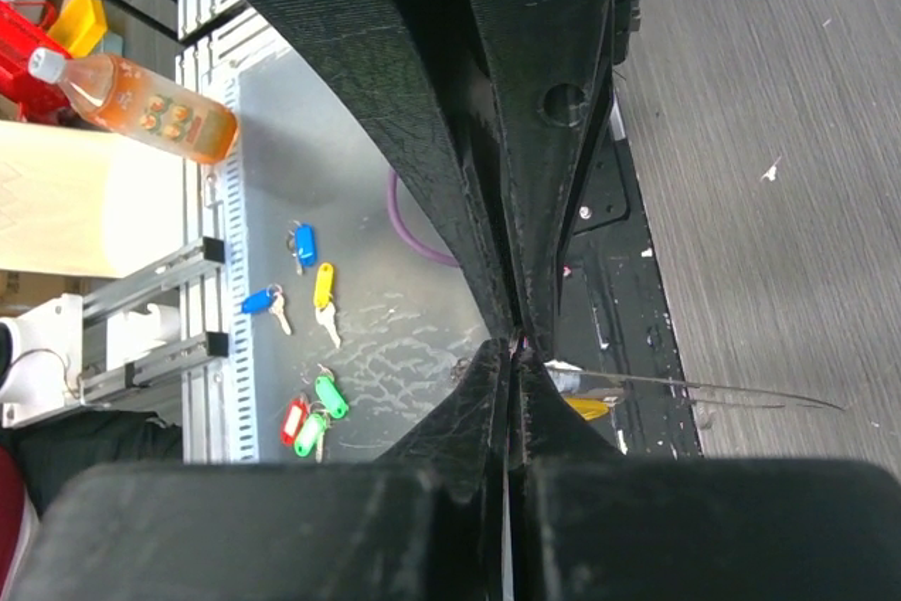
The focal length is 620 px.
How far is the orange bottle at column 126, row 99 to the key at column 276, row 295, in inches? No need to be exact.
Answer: 10
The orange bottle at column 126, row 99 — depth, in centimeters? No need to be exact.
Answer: 64
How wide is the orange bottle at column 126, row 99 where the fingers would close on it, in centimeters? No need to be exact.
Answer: 7
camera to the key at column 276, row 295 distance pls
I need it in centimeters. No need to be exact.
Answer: 68
